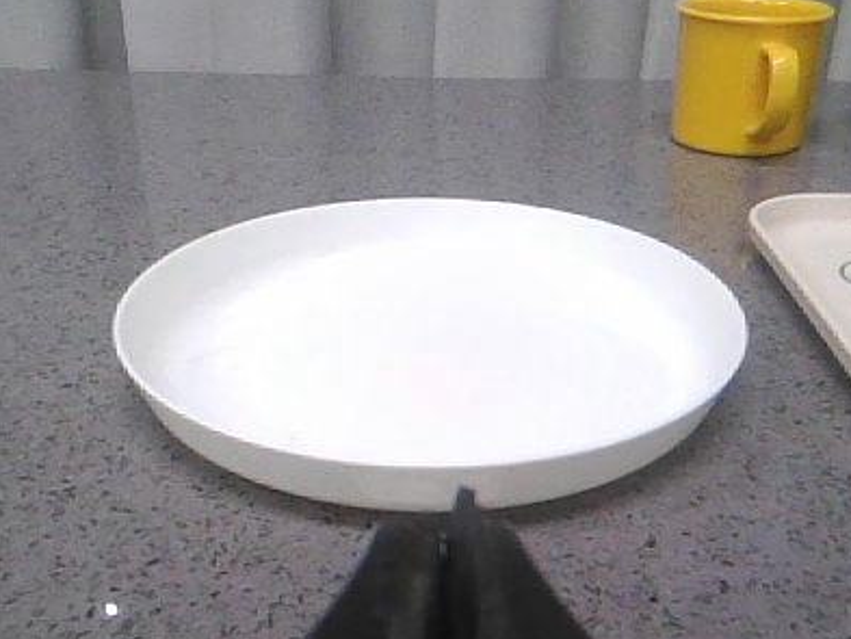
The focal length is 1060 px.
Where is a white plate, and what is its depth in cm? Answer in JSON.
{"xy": [375, 351], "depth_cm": 33.4}
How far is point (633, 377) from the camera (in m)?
0.316
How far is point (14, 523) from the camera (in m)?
0.251
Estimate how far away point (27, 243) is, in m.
0.415
